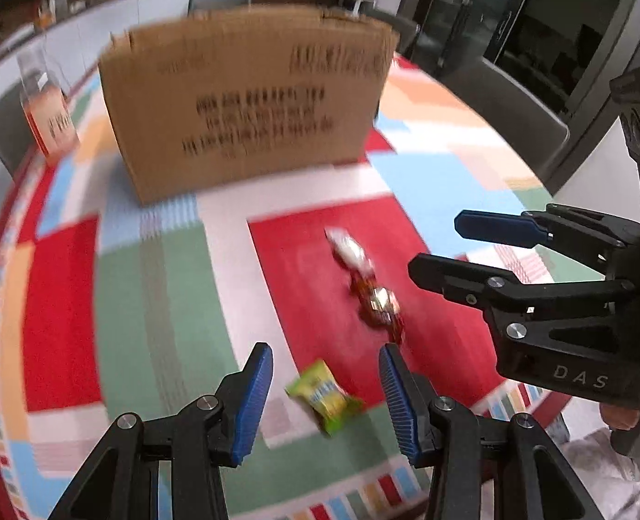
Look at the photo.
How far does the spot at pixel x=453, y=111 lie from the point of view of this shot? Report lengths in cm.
45.5 centimeters

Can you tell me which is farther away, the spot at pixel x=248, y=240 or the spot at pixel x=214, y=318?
The spot at pixel x=248, y=240

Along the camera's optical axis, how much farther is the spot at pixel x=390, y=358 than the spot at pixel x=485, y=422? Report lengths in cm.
3.9 centimeters

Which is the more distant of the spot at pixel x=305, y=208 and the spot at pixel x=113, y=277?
The spot at pixel x=305, y=208

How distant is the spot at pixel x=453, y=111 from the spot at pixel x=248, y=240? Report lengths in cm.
47.7 centimeters

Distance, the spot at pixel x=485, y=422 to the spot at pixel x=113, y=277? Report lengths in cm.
25.8 centimeters

